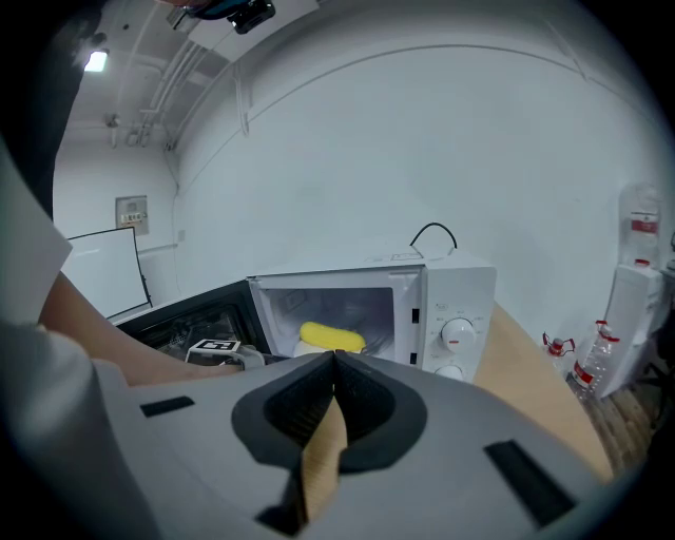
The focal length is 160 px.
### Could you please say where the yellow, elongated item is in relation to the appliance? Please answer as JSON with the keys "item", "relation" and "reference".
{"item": "yellow elongated item", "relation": "in", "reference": "microwave"}

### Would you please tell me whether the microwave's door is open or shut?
The microwave's door is open.

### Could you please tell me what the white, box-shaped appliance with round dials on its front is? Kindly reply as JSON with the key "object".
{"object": "microwave oven"}

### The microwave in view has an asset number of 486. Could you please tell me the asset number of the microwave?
The microwave's asset number is 486.

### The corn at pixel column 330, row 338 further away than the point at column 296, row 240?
no

